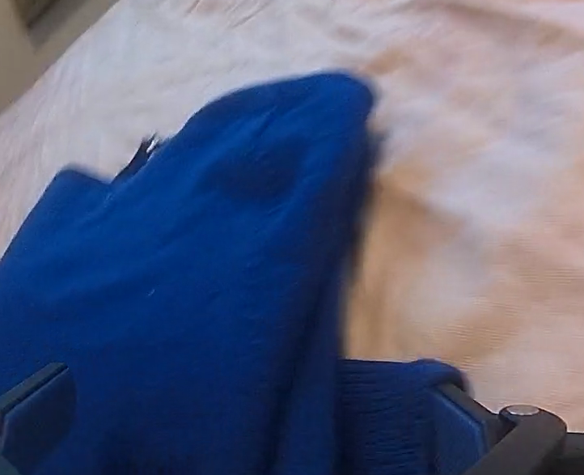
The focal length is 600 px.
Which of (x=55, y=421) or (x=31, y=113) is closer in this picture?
(x=55, y=421)

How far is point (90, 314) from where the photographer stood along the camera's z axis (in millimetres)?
218

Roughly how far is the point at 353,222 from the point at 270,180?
0.033 meters

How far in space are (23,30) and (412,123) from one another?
1481 mm

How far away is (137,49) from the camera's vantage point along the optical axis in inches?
20.08

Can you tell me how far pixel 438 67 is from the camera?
0.239m

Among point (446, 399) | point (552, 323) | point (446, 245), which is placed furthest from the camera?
point (446, 245)

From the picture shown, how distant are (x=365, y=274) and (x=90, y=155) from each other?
0.286 m

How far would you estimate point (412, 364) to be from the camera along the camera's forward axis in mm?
142

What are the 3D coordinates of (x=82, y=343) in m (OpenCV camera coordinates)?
(-0.076, 0.039, 0.209)

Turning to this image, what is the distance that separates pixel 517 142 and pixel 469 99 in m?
0.036

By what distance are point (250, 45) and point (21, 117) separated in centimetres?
38.8

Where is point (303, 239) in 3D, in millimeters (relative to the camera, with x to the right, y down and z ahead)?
(4, 0, 187)

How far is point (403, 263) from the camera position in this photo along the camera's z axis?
189 millimetres

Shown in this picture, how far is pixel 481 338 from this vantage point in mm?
155

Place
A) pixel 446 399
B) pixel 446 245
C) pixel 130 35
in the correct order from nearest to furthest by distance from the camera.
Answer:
pixel 446 399, pixel 446 245, pixel 130 35

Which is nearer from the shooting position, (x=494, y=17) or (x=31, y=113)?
(x=494, y=17)

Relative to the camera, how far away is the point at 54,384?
11.9 cm

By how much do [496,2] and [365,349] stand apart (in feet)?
0.532

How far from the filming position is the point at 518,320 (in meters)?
0.151

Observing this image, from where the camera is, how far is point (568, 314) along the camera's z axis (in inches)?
5.62

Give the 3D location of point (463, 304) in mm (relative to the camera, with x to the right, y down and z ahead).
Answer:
(48, 19, 165)

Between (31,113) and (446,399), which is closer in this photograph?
(446,399)
